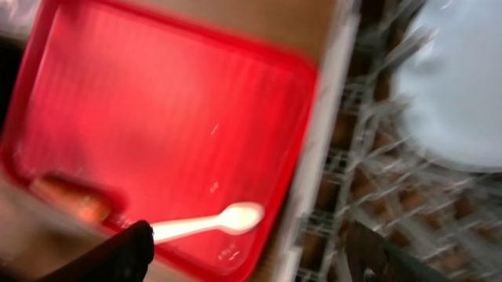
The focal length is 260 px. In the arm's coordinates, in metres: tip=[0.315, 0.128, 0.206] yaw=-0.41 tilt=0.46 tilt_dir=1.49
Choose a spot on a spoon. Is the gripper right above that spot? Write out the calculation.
Spoon: at (212, 223)
Spot straight below the gripper: (278, 169)
Gap right in the image: about -0.084 m
Gap up in the image: about -0.071 m
Image right, in the arm's axes = (cos(yaw), sin(yaw)) = (cos(-0.41), sin(-0.41)) = (0.917, -0.399)
Image up, in the arm's axes = (-sin(yaw), cos(yaw)) = (0.399, 0.917)
Move = gap right * image right + gap up * image up = -0.084 * (0.917, -0.399) + (-0.071) * (0.399, 0.917) = (-0.105, -0.032) m
New position = tip + move = (0.315, 0.128) + (-0.105, -0.032) = (0.210, 0.096) m
Length of the move = sqrt((-0.105)^2 + (-0.032)^2) = 0.110 m
Lined up (within 0.02 m)? 0.110 >= 0.02, so no
